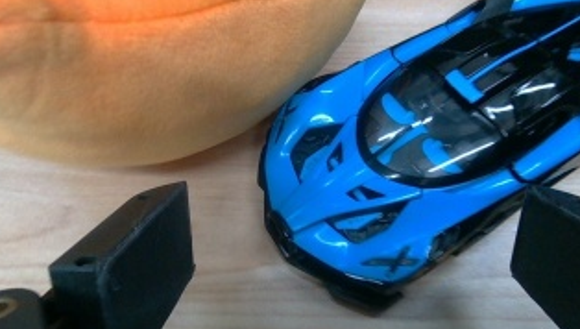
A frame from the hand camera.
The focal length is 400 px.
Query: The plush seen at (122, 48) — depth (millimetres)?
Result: 78 millimetres.
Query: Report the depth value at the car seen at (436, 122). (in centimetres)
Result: 11.4 centimetres.
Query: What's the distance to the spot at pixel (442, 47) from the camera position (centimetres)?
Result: 12.5 centimetres.
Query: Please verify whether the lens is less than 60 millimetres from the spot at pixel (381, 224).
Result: Nope.
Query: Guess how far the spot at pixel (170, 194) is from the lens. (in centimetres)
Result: 8.4 centimetres.
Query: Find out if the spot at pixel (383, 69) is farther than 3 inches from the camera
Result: Yep.
